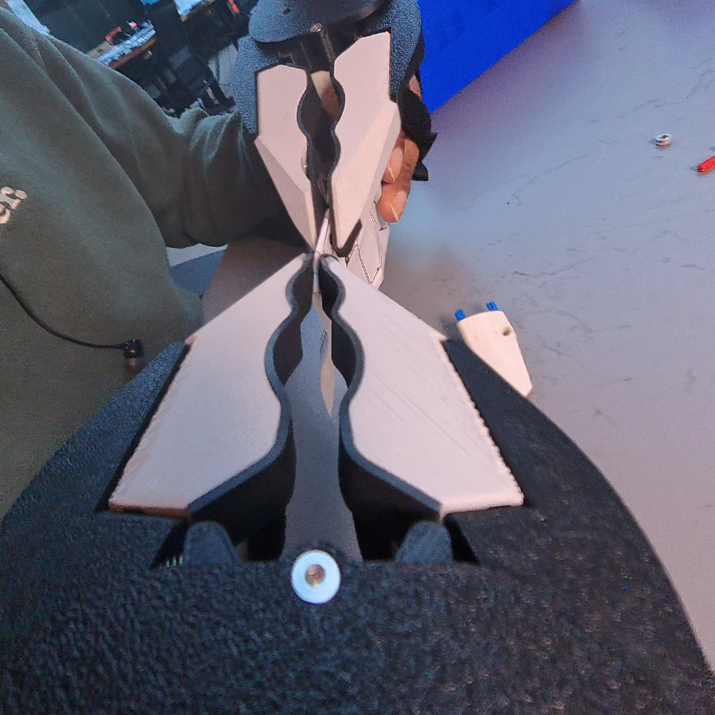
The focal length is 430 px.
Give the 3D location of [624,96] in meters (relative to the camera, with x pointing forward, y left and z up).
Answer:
(0.315, -0.199, 0.199)

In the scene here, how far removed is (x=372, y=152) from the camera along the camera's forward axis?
0.160 meters

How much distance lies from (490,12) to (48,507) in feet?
1.734

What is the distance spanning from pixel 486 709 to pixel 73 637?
0.044 metres

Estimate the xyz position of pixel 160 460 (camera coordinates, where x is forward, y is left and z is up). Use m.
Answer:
(0.070, 0.033, -0.016)

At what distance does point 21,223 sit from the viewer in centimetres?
23.6

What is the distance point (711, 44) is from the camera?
310 mm

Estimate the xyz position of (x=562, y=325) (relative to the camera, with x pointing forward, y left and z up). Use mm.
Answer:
(222, -100, 19)

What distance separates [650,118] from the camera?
0.288 metres

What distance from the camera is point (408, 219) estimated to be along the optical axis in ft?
1.081

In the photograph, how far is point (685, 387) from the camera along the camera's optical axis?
185 millimetres

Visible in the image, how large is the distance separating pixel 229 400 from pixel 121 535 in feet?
0.091

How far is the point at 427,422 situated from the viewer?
0.265 feet

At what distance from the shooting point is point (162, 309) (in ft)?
1.020

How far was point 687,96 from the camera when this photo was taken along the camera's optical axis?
288mm

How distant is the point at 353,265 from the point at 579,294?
0.126 meters
